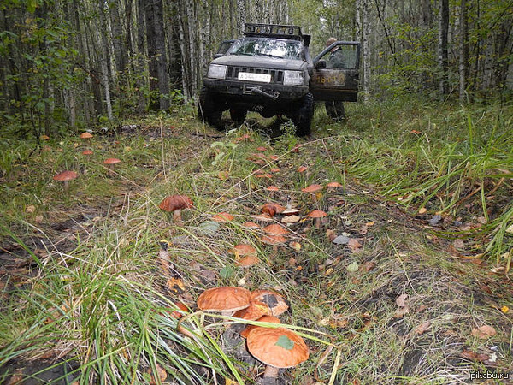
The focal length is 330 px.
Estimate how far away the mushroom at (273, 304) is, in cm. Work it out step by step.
Edges: (257, 289), (285, 312)
Real size ≈ 21.2 cm
Apparent size = √((285 - 257)² + (312 - 289)²) = 36 px
Distance = focal length · real size / apparent size = 330 · 21.2 / 36 = 194.3 cm
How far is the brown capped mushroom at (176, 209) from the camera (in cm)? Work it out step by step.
Edges: (191, 199), (173, 220)
Real size ≈ 22.0 cm
Apparent size = √((191 - 173)² + (220 - 199)²) = 28 px
Distance = focal length · real size / apparent size = 330 · 22.0 / 28 = 259.3 cm
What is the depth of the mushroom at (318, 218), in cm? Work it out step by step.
Edges: (309, 212), (320, 226)
Real size ≈ 15.4 cm
Apparent size = √((320 - 309)² + (226 - 212)²) = 18 px
Distance = focal length · real size / apparent size = 330 · 15.4 / 18 = 282.3 cm
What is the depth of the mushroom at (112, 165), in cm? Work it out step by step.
Edges: (118, 158), (110, 172)
Real size ≈ 19.9 cm
Apparent size = √((118 - 110)² + (172 - 158)²) = 16 px
Distance = focal length · real size / apparent size = 330 · 19.9 / 16 = 410.4 cm
